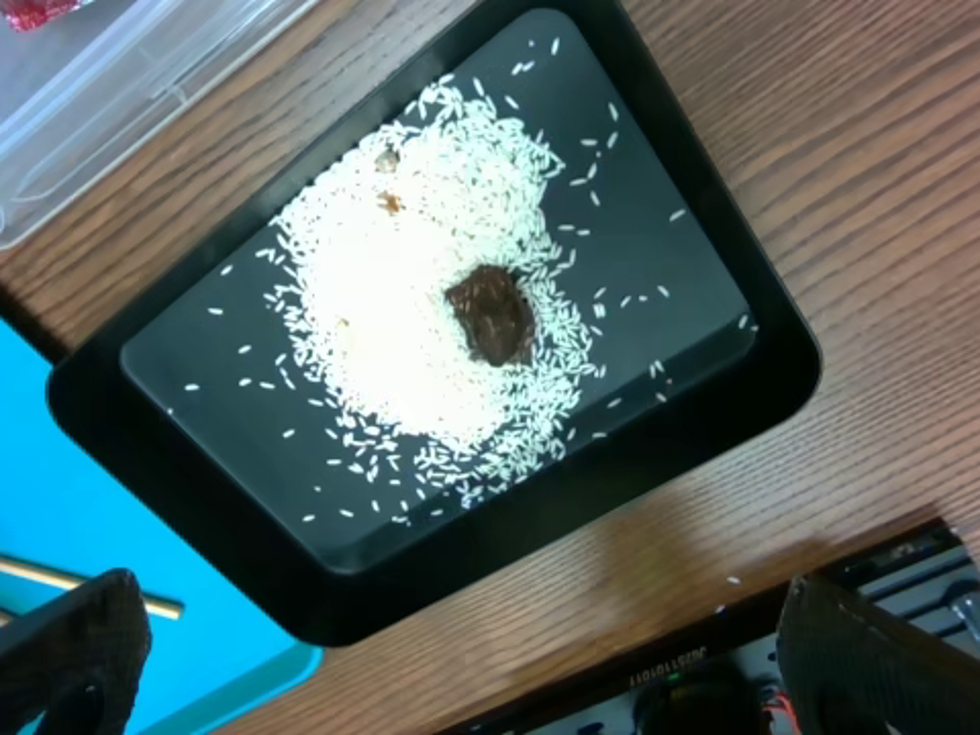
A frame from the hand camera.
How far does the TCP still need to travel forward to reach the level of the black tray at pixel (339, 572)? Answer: 0.206 metres
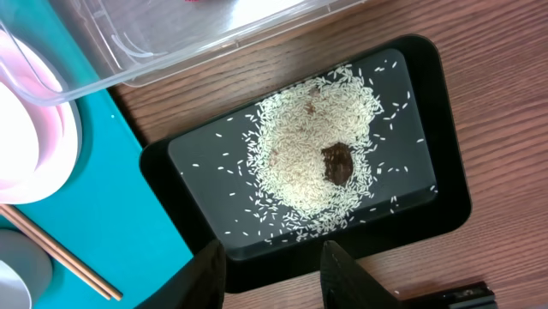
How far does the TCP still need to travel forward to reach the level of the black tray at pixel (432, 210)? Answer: 0.168 metres
